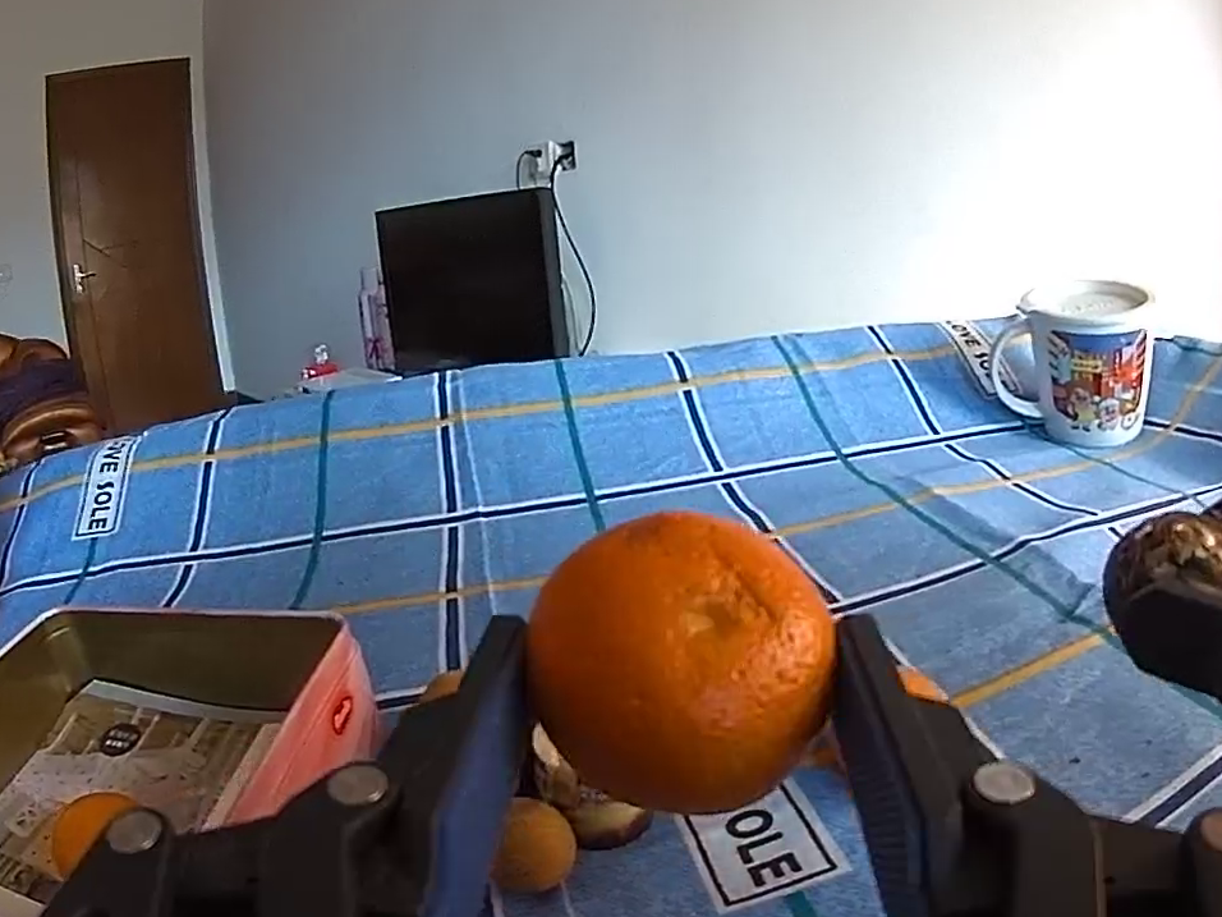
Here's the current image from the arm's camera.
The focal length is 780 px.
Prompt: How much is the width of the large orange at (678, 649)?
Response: About 1.6 inches across.

